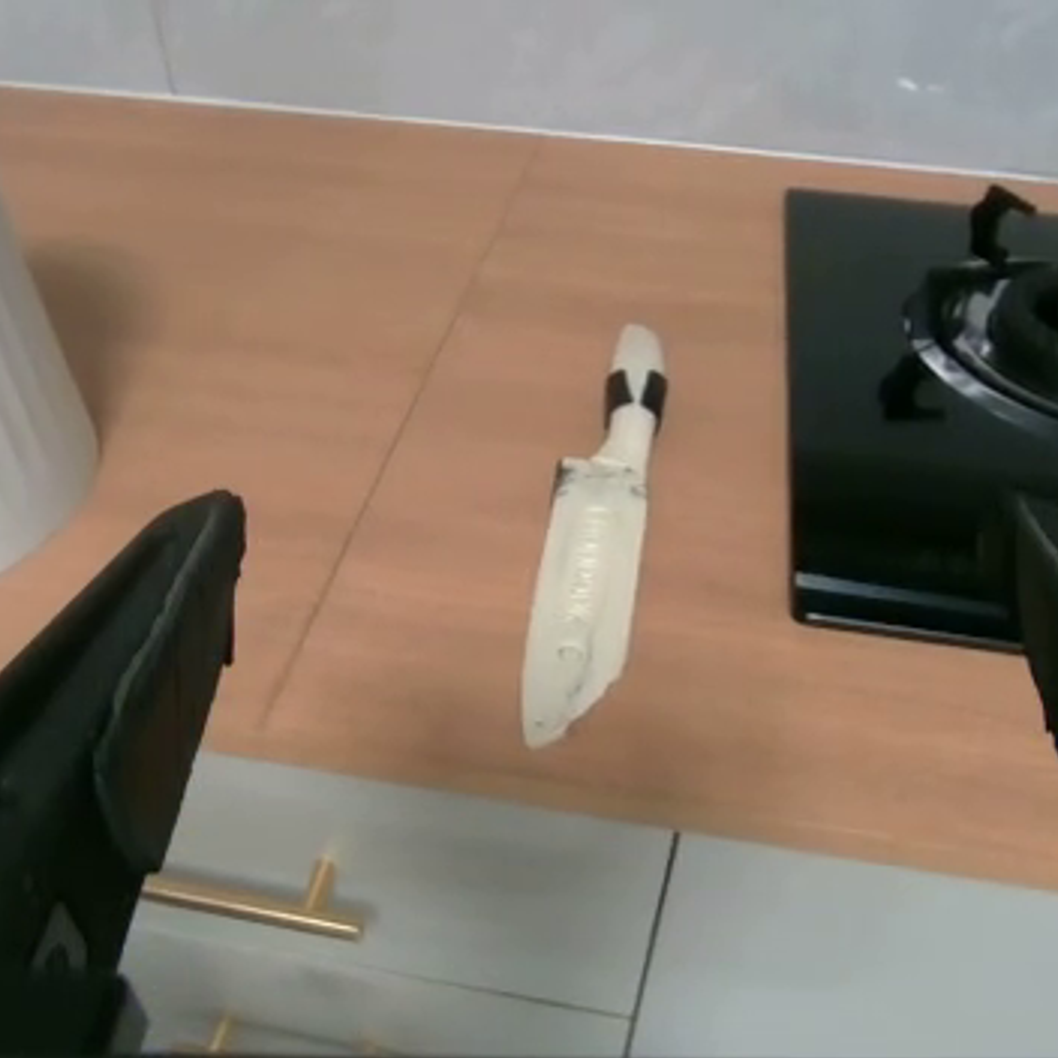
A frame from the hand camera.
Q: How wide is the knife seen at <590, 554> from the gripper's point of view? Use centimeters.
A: 4.0 centimeters, roughly.
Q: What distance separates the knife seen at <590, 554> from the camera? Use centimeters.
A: Looks like 40.4 centimeters.
